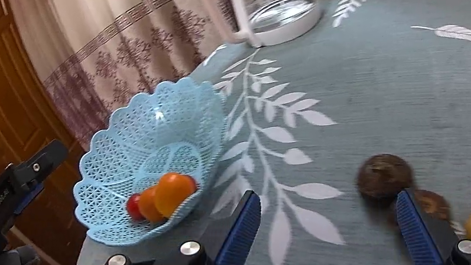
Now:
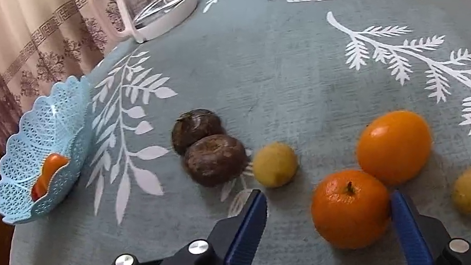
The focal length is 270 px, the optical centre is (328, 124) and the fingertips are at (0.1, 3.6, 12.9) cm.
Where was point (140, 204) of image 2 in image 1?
[309, 252]
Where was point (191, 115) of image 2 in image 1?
[389, 164]
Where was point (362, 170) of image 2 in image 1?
out of view
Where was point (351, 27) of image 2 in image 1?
out of view
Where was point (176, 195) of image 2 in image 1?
[364, 248]
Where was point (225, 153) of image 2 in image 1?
[439, 214]
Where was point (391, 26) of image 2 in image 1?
out of view
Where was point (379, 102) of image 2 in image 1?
out of view
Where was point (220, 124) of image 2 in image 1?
[411, 174]
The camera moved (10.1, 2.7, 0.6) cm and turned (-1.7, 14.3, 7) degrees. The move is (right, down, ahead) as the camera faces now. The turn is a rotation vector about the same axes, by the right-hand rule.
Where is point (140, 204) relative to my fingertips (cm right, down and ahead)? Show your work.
Match in image 1: (309, 252)
Lens distortion: too large to triangulate
Estimated depth ≈ 16.6 cm
Right of the camera ≈ -14.8 cm
Down from the camera ≈ 6.2 cm
Offset = (right, down, depth) - fingertips = (-14.8, 6.2, 16.6) - (0.1, 3.6, 12.9) = (-14.9, 2.6, 3.7) cm
Would the fingertips close on that exact spot? no
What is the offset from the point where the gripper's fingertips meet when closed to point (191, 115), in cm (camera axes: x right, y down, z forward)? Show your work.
Match in image 1: (389, 164)
Lens distortion: too large to triangulate
Estimated depth ≈ 18.6 cm
Right of the camera ≈ -10.4 cm
Down from the camera ≈ -0.7 cm
Offset = (right, down, depth) - fingertips = (-10.4, -0.7, 18.6) - (0.1, 3.6, 12.9) = (-10.5, -4.3, 5.7) cm
Would the fingertips close on that exact spot? no
